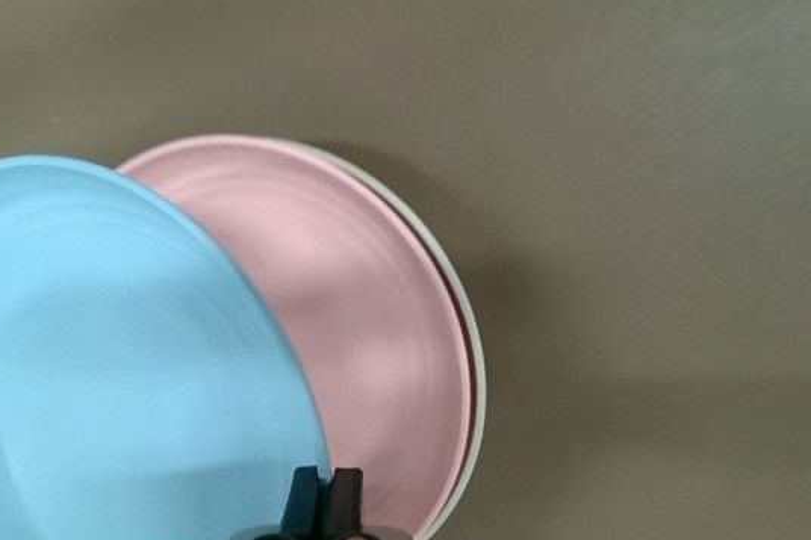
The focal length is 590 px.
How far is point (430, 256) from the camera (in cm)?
21.9
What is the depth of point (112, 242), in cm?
16.6
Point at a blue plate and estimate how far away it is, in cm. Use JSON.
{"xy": [74, 391], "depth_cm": 18.4}
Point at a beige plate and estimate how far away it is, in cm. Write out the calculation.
Position in the image: (472, 378)
Edges: (230, 135), (468, 480)
Apparent size = sqrt((468 - 230)^2 + (480 - 135)^2) = 419 px
Actual size: about 16.2 cm
Depth = focal length * actual size / apparent size = 590 * 16.2 / 419 = 22.8 cm
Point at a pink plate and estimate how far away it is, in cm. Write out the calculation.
Position in the image: (363, 333)
Edges: (230, 137), (468, 478)
Apparent size = sqrt((468 - 230)^2 + (478 - 137)^2) = 416 px
Actual size: about 16.1 cm
Depth = focal length * actual size / apparent size = 590 * 16.1 / 416 = 22.8 cm
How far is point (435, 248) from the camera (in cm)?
22.2
